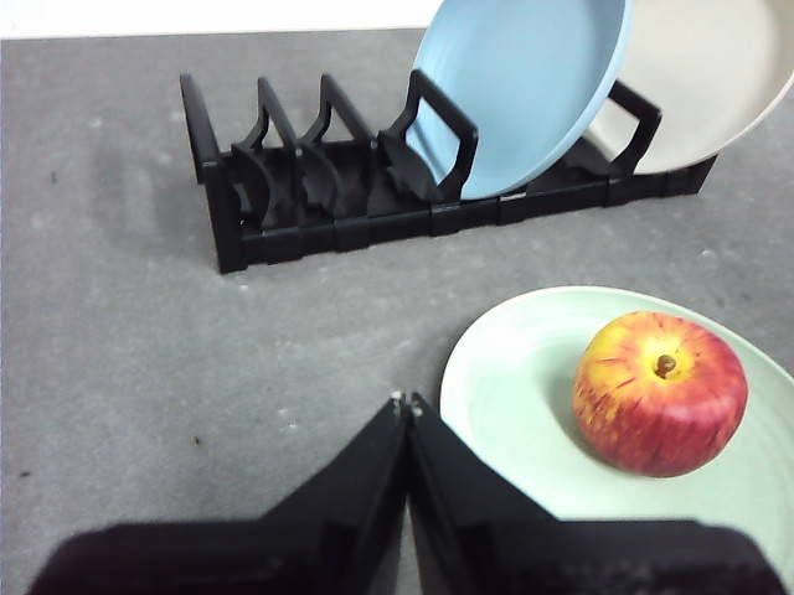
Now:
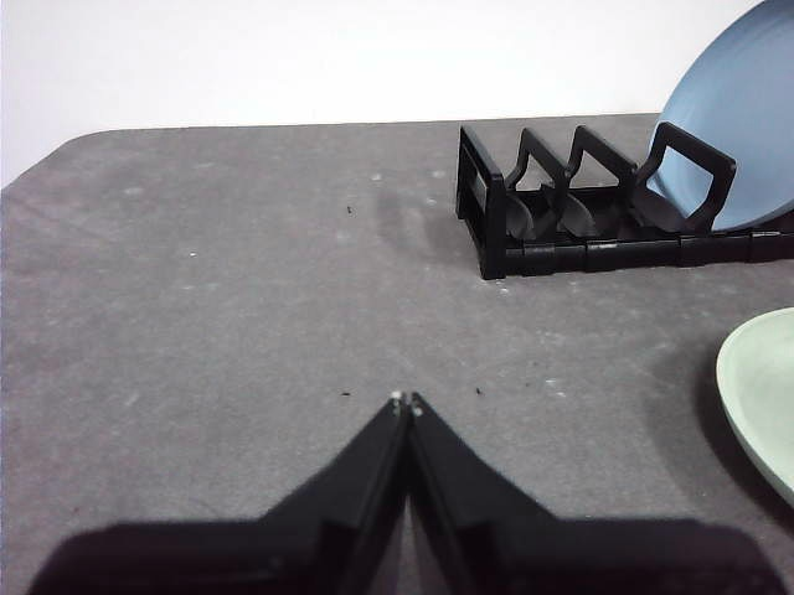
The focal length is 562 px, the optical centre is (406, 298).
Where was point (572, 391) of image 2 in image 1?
[305, 420]
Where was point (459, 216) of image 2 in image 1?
[199, 181]
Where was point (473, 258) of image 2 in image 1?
[209, 243]
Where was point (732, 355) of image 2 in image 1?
[462, 358]
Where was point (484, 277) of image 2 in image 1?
[221, 269]
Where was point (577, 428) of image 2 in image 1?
[306, 470]
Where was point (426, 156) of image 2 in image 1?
[165, 89]
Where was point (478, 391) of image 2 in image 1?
[197, 440]
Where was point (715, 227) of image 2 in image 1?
[463, 196]
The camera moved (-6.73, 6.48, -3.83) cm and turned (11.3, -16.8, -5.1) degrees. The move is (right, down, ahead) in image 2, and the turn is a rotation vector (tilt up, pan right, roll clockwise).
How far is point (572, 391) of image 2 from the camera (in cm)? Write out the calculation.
In image 1: (305, 420)
Lens distortion: small
With the camera's turn undone = (305, 420) rotated by (-11.3, 16.8, 5.1) degrees = (454, 538)
Parallax in y = 538 − 391 = 147 px
Pixels from centre = 538 − 298 = 240 px
Depth = (focal length × move down − pixels from centre × move ahead) ÷ parallax = (562 × 6.48 − 240 × (-3.83)) ÷ 147 = (3641.76 − (-919.2)) ÷ 147 = 4560.96 ÷ 147 = 31.0 cm
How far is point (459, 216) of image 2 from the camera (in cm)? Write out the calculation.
In image 1: (199, 181)
Lens distortion: small
With the camera's turn undone = (199, 181) rotated by (-11.3, 16.8, 5.1) degrees = (381, 288)
Parallax in x = 381 − 459 = -78 px
Pixels from centre = 381 − 406 = -25 px
Depth = (focal length × move right − pixels from centre × move ahead) ÷ parallax = (562 × (-6.73) − (-25) × (-3.83)) ÷ (-78) = (-3782.26 − 95.75) ÷ (-78) = -3878.01 ÷ (-78) = 49.7 cm
